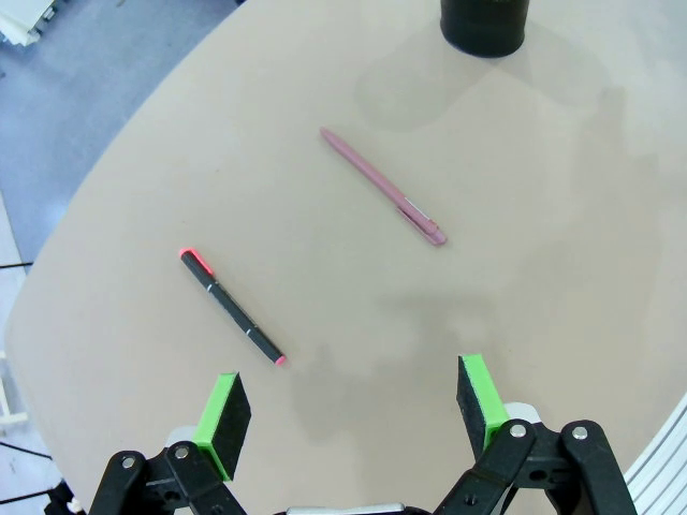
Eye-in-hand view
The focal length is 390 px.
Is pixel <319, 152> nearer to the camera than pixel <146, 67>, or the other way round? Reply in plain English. Pretty sure it's pixel <319, 152>.
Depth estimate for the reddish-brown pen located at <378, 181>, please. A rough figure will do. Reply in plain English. 303mm, roughly.
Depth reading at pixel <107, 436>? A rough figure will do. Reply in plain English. It's 331mm away.
